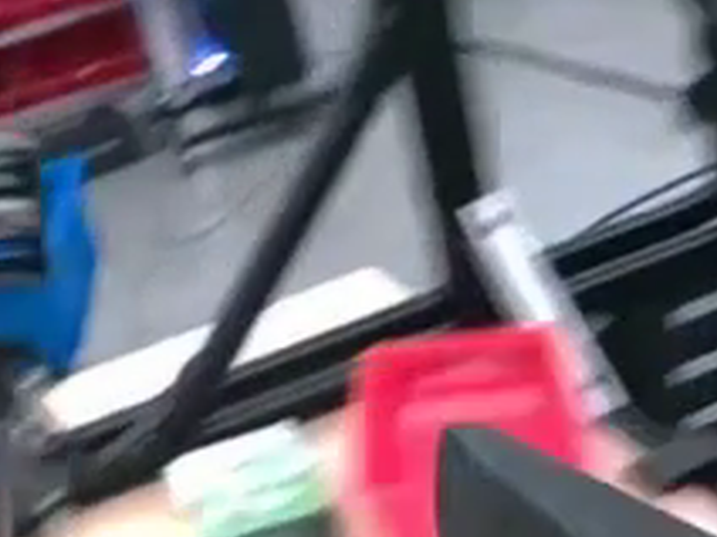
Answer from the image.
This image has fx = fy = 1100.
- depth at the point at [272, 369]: 74 centimetres.
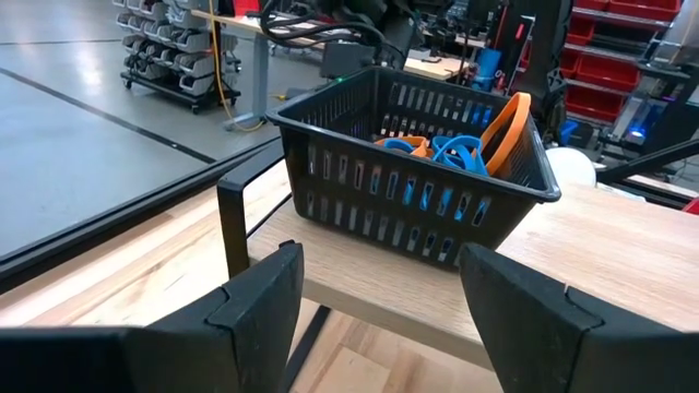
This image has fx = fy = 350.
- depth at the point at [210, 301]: 7 centimetres.
